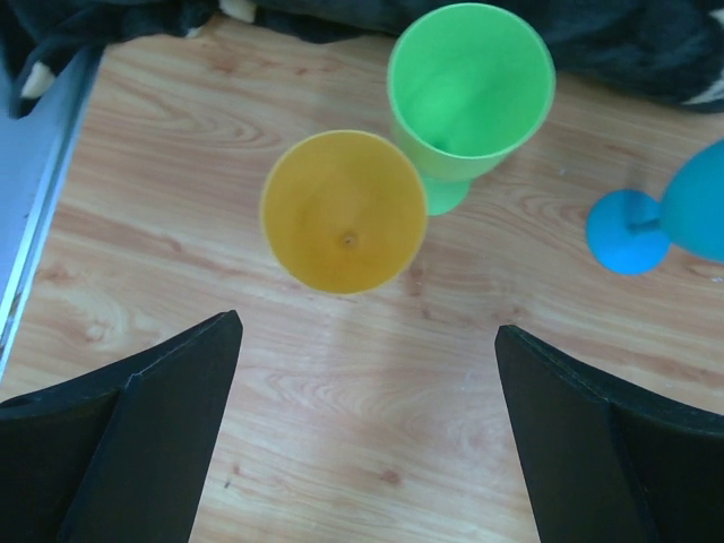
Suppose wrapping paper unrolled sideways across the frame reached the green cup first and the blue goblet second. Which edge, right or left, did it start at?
left
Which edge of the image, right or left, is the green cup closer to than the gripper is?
right
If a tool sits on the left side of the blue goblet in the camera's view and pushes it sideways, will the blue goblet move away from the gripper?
yes
